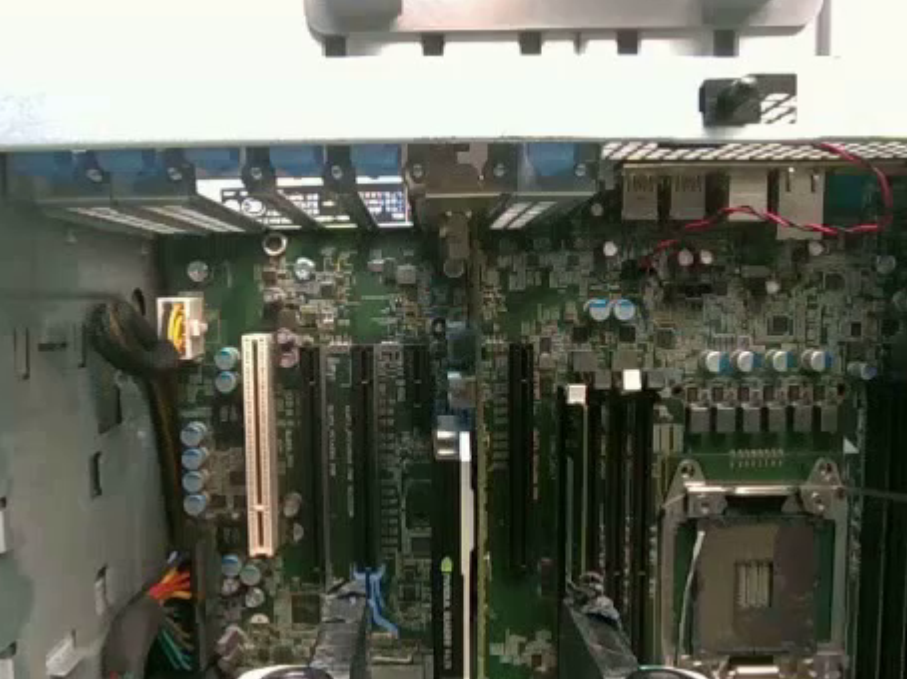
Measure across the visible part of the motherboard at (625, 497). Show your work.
Actual size ≈ 26.8 cm
Edge pixels: (196, 553), (864, 467)
Size in pixels = √((864 - 196)² + (553 - 467)²) = 674 px
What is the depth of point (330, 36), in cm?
31.5
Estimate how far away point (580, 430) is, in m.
0.303
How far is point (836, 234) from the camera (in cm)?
30.7
